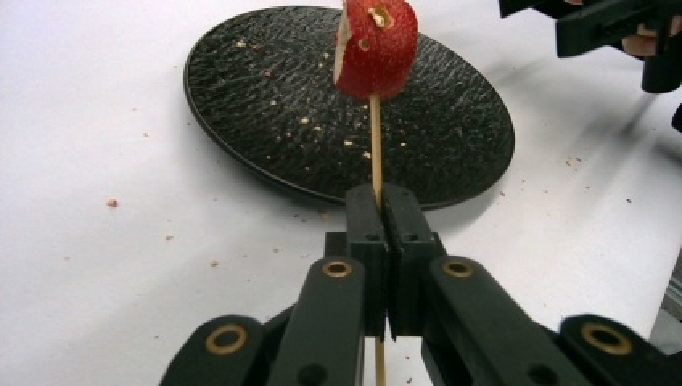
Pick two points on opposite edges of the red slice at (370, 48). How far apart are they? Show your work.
Physical span ≈ 2.2 cm
Endpoints: (337, 46), (416, 52)
Apparent span = √((416 - 337)² + (52 - 46)²) = 79 px
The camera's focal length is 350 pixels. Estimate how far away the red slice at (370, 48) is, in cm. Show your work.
Distance from the camera = focal length × physical span / apparent span = 350 × 2.2 / 79 = 9.7 cm
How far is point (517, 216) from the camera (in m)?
0.205
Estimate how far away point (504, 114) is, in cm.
23.5
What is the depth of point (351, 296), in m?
0.063
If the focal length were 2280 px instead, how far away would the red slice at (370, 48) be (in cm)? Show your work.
Distance from the camera = focal length × physical span / apparent span = 2280 × 2.2 / 79 = 63.5 cm
